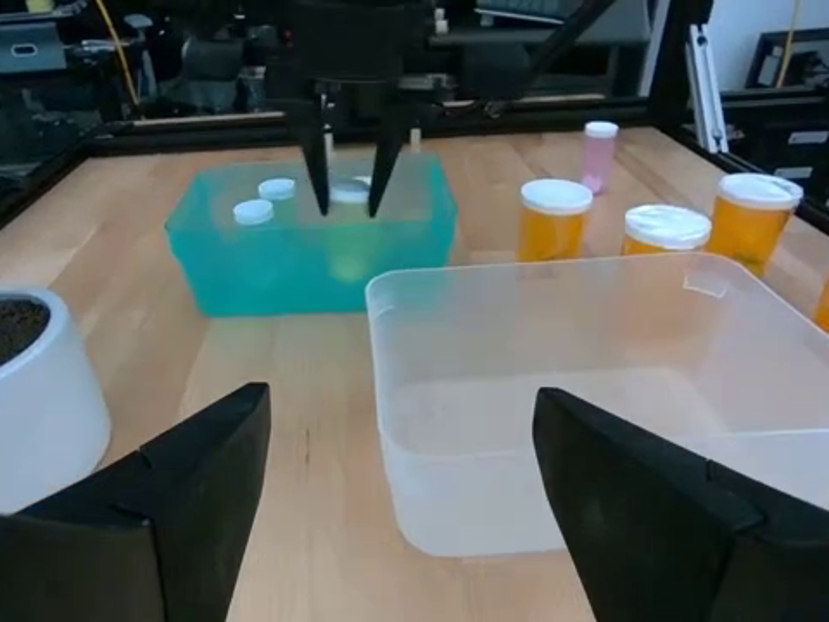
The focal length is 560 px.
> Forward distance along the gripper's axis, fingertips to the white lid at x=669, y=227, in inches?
Looks like 8.8in.
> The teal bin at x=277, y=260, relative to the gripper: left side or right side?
From what I can see, left.
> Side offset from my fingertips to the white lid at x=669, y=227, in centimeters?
Probably 17.1cm to the right.
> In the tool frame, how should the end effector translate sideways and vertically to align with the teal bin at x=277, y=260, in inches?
Move 2.4in to the left and 1.3in down.
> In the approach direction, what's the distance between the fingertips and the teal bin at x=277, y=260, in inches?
Approx. 10.1in.
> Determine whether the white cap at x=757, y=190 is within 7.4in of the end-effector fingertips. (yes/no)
no
